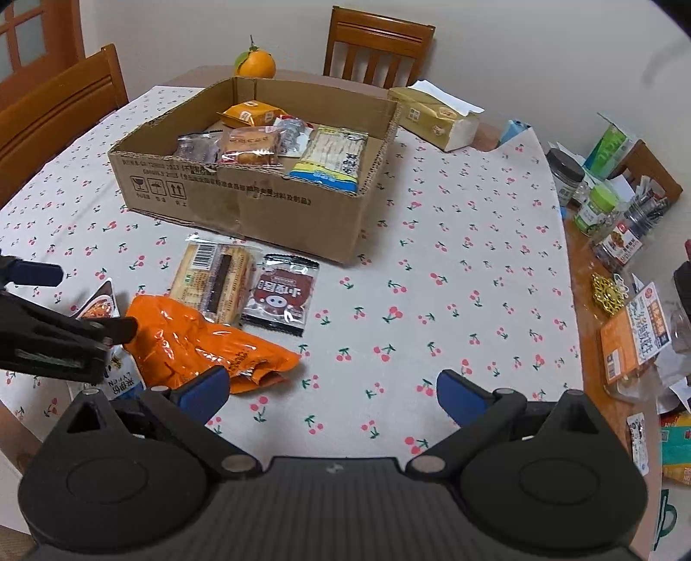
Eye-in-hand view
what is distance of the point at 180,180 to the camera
23.9cm
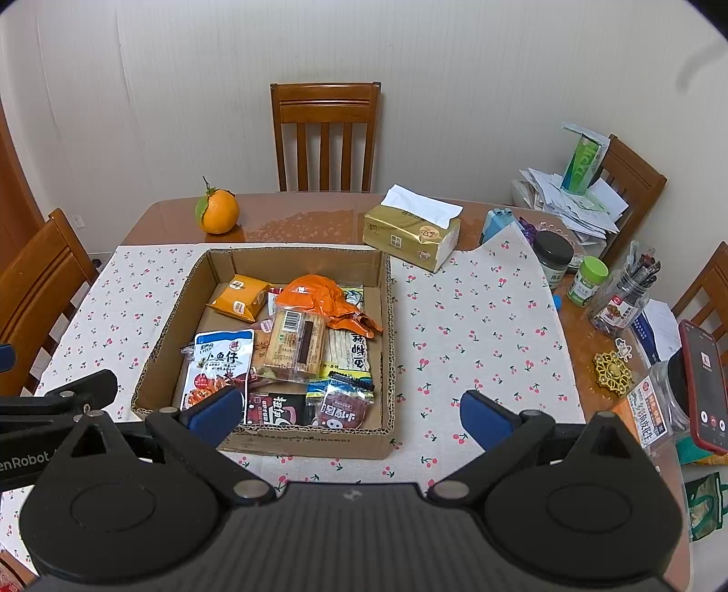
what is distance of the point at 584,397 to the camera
36.5cm
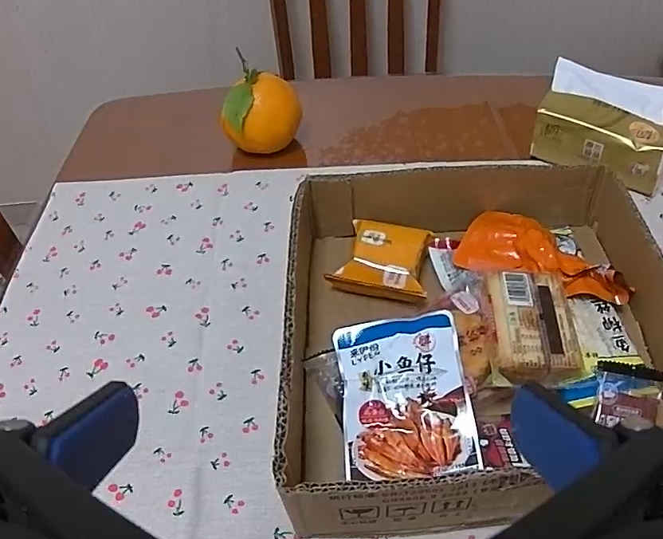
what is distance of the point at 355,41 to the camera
121.4cm
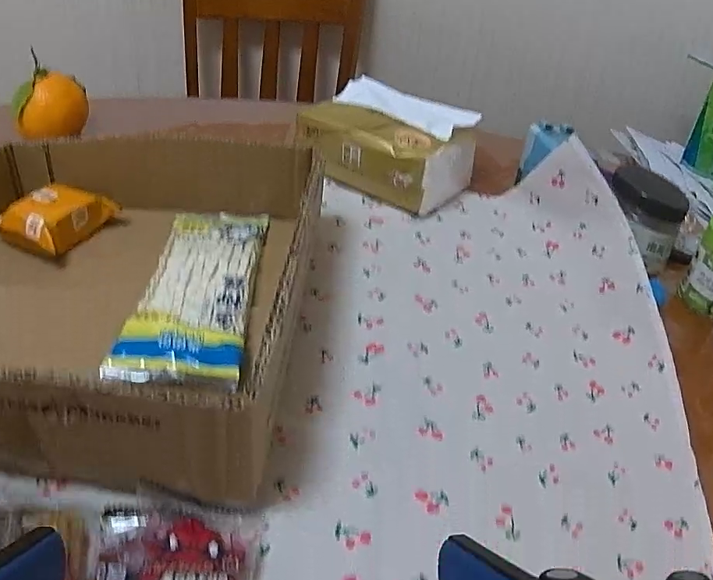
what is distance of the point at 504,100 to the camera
127.4cm
